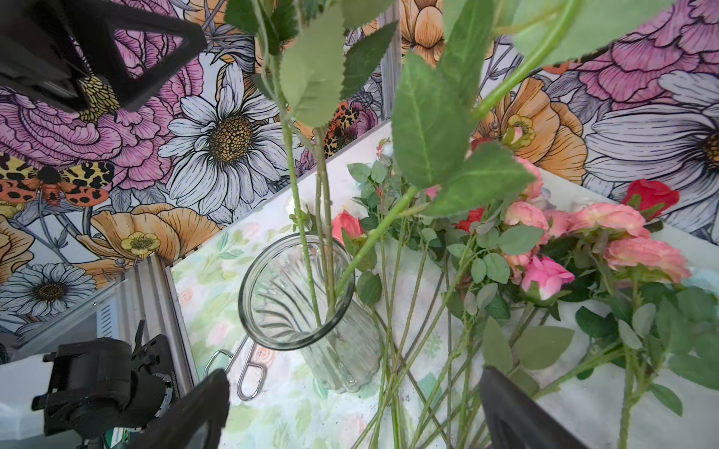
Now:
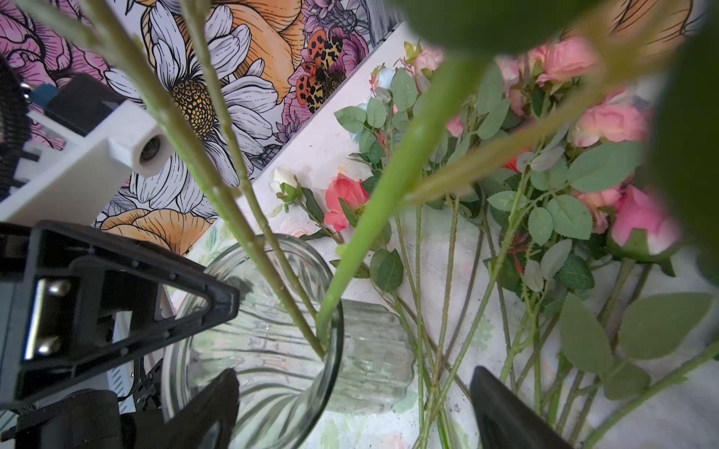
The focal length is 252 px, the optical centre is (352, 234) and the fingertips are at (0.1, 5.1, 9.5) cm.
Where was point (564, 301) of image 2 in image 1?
[487, 321]
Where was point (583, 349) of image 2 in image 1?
[495, 355]
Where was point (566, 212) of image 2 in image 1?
[495, 264]
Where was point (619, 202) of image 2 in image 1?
[528, 264]
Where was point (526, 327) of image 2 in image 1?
[463, 339]
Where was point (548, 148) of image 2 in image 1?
[488, 220]
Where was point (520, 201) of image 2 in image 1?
[467, 252]
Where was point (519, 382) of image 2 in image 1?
[453, 381]
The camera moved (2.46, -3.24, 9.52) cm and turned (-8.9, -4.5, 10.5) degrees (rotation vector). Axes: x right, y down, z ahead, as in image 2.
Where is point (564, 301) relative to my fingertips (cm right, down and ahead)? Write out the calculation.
Same point in image 1: (487, 321)
Lens distortion: small
With the camera's turn undone = (487, 321) rotated by (8.9, 4.5, -10.5) degrees = (519, 255)
Disparity in y = 255 − 301 = -46 px
Pixels from centre = 255 − 234 = 21 px
Depth = (focal length × move down − pixels from centre × move ahead) ÷ disparity = (252 × (-3.24) − 21 × 9.52) ÷ (-46) = (-816.48 − 199.92) ÷ (-46) = -1016.4 ÷ (-46) = 22.1 cm
Right of the camera ≈ 18.6 cm
Down from the camera ≈ 5.5 cm
From the fingertips = (right, down, depth) − fingertips = (18.6, 5.5, 22.1) − (0.1, 5.1, 9.5) = (18.5, 0.4, 12.6) cm
Would closing now pinch that exact spot? no
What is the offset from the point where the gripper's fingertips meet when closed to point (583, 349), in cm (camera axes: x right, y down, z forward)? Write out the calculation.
Same point in image 1: (495, 355)
Lens distortion: small
With the camera's turn undone = (495, 355) rotated by (8.9, 4.5, -10.5) degrees = (530, 286)
Disparity in y = 286 − 349 = -63 px
Pixels from centre = 286 − 234 = 52 px
Depth = (focal length × move down − pixels from centre × move ahead) ÷ disparity = (252 × (-3.24) − 52 × 9.52) ÷ (-63) = (-816.48 − 495.04) ÷ (-63) = -1311.52 ÷ (-63) = 20.8 cm
Right of the camera ≈ 19.1 cm
Down from the camera ≈ 8.9 cm
From the fingertips = (right, down, depth) − fingertips = (19.1, 8.9, 20.8) − (0.1, 5.1, 9.5) = (19.0, 3.8, 11.3) cm
Would closing now pinch that exact spot? no
